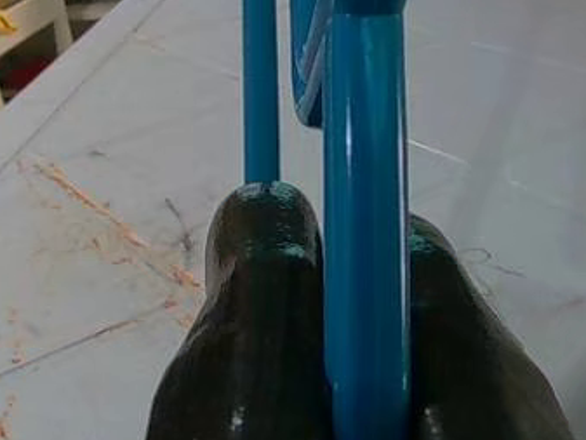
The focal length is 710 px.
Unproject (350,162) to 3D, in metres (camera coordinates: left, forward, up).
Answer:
(-0.005, 0.062, 0.005)

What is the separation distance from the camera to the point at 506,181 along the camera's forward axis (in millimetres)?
295

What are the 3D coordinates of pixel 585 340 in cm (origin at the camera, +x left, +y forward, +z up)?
(-8.8, 21.5, -3.6)

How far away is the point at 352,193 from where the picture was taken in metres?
0.062

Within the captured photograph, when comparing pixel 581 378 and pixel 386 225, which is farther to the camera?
pixel 581 378

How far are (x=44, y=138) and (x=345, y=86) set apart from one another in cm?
31.8

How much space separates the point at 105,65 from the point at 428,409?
0.412 m

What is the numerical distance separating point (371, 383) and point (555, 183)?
254mm

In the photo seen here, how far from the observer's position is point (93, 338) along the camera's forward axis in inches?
9.02

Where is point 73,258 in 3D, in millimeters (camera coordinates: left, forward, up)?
(82, 265, -14)

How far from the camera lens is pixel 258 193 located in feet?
0.312

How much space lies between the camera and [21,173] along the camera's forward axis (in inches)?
12.71

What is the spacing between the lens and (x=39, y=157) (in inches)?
13.20

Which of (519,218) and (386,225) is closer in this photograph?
(386,225)

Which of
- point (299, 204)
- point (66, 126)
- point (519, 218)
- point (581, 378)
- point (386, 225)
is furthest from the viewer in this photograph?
point (66, 126)

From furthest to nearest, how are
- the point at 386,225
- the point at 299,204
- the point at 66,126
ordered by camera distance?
the point at 66,126 → the point at 299,204 → the point at 386,225

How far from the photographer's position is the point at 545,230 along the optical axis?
0.264 meters

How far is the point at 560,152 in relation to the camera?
31.1cm

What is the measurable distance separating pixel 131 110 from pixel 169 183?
8.6cm

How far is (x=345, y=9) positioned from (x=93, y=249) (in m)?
0.224

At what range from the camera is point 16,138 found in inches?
13.92

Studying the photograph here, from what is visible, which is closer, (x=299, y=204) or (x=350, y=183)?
(x=350, y=183)

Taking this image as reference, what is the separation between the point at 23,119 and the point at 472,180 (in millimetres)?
236
